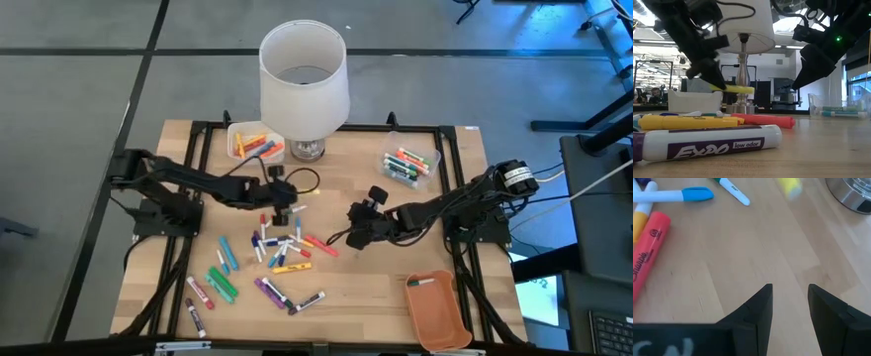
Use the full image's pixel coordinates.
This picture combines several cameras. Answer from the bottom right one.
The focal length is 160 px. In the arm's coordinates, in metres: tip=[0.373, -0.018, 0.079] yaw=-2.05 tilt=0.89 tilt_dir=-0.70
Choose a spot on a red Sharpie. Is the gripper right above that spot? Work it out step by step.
Red Sharpie: pixel (641, 269)
Going straight down, the gripper lands at: (767, 317)
Offset right in the image ≈ -0.122 m
Offset up in the image ≈ 0.031 m
Image right, in the arm's axes = (cos(yaw), sin(yaw)) = (cos(-2.05), sin(-2.05)) = (-0.461, -0.887)
Image up, in the arm's axes = (-sin(yaw), cos(yaw)) = (0.887, -0.461)
Move = offset right × image right + offset up × image up = -0.122 × (-0.461, -0.887) + 0.031 × (0.887, -0.461) = (0.084, 0.094) m
New position = tip + move = (0.373, -0.018) + (0.084, 0.094) = (0.457, 0.076) m
Length of the move = √(0.084² + 0.094²) = 0.126 m
Lined up (within 0.02 m)? 0.126 ≥ 0.02, so no
